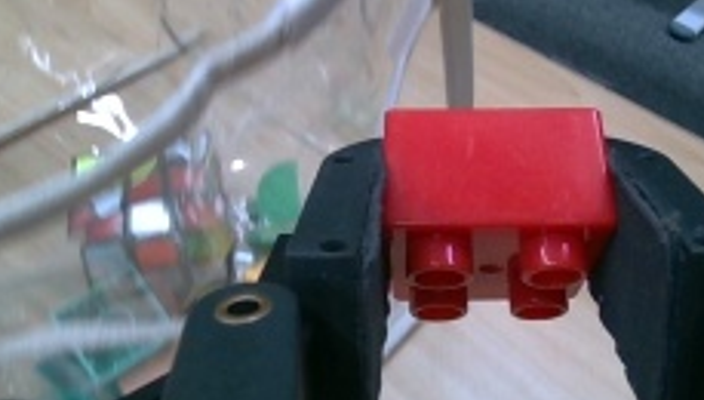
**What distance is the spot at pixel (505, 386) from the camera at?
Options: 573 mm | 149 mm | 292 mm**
292 mm

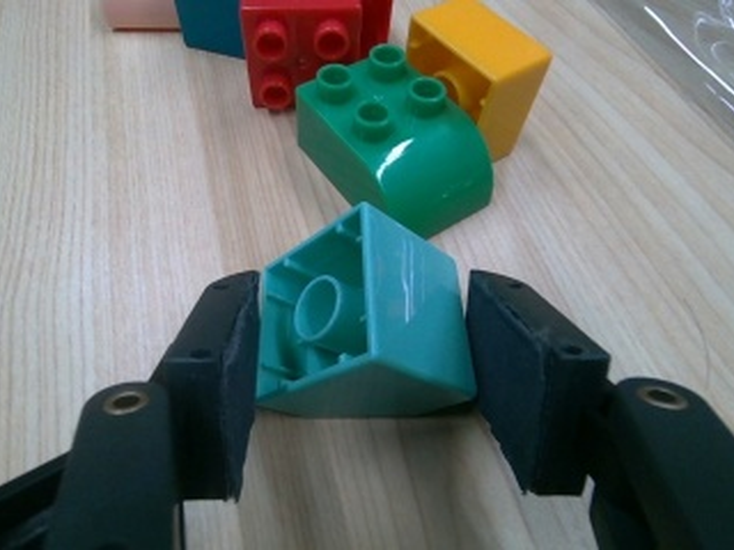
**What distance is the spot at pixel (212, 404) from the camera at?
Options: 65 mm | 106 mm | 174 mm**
65 mm

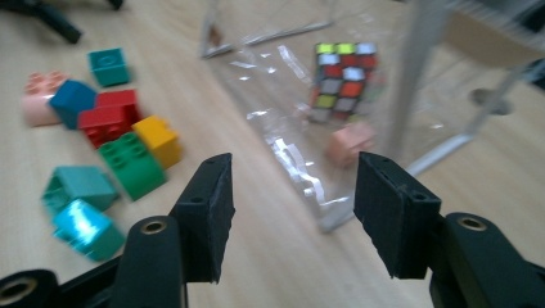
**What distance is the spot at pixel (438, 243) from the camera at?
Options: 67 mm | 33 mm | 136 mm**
67 mm

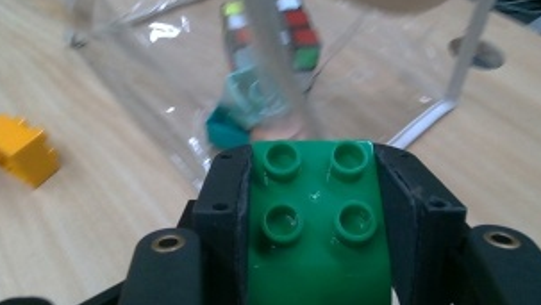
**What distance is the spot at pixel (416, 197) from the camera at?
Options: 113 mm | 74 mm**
74 mm

